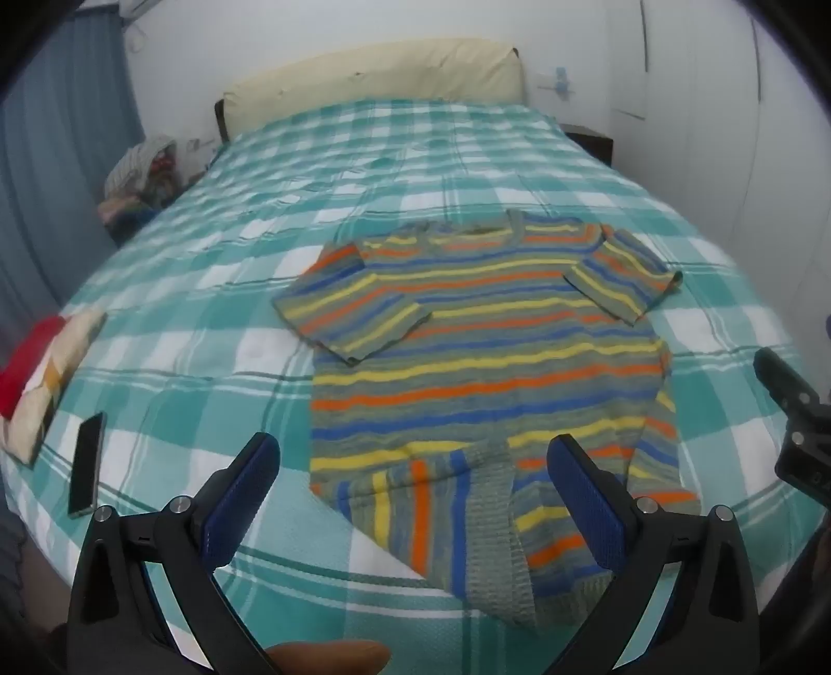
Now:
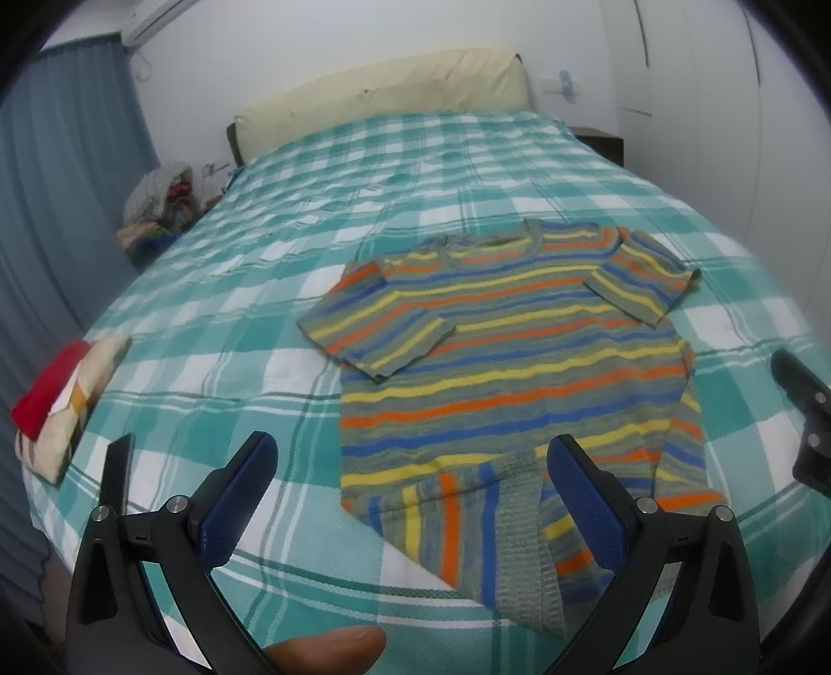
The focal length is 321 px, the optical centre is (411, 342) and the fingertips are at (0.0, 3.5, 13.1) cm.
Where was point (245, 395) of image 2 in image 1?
[216, 374]
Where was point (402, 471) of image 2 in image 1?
[373, 456]
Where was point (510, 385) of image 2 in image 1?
[484, 374]
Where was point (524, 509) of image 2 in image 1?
[496, 499]
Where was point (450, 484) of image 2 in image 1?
[421, 471]
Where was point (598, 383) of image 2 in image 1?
[573, 377]
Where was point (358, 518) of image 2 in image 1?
[327, 503]
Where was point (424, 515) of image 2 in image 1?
[393, 502]
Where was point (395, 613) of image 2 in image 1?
[364, 602]
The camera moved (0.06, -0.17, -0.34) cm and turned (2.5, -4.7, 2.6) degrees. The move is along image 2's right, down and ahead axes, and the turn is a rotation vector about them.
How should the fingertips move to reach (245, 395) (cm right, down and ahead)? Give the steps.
In image 1: (216, 374)
Lens distortion: too large to triangulate
Depth by eye ≈ 32.2 cm
Right of the camera ≈ -18.7 cm
Down from the camera ≈ 5.9 cm
Offset = (right, down, depth) - fingertips = (-18.7, 5.9, 32.2) - (0.0, 3.5, 13.1) = (-18.7, 2.4, 19.1) cm
Would closing now pinch that exact spot? no
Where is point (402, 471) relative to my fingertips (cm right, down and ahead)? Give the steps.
In image 1: (373, 456)
Lens distortion: small
Corrected for the turn = (373, 456) rotated by (-2.5, 4.7, -2.6) degrees = (405, 472)
Disparity in x = 405 - 402 = 3 px, too small to triangulate
Depth by eye ≈ 22.9 cm
Right of the camera ≈ -0.7 cm
Down from the camera ≈ 9.7 cm
Offset = (right, down, depth) - fingertips = (-0.7, 9.7, 22.9) - (0.0, 3.5, 13.1) = (-0.7, 6.2, 9.8) cm
Would closing now pinch that exact spot? no
